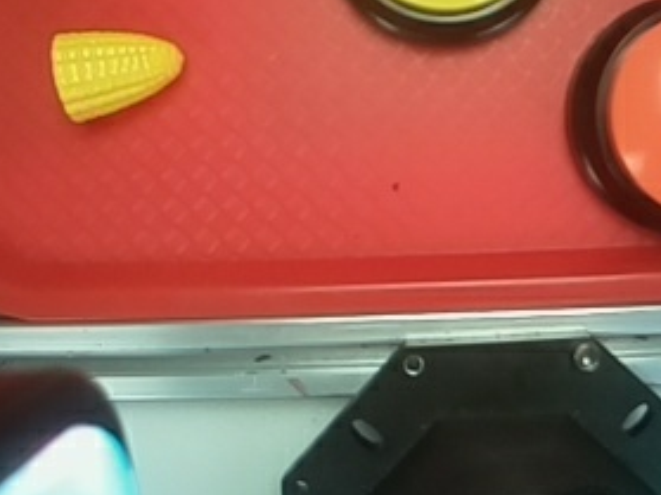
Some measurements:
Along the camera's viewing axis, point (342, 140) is 0.29 m out.
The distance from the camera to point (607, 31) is 0.26 m.
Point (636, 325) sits 0.28 m from the camera.
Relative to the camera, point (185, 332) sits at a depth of 0.30 m.
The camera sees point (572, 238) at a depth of 0.28 m.
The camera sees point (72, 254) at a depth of 0.31 m.
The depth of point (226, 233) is 0.30 m.
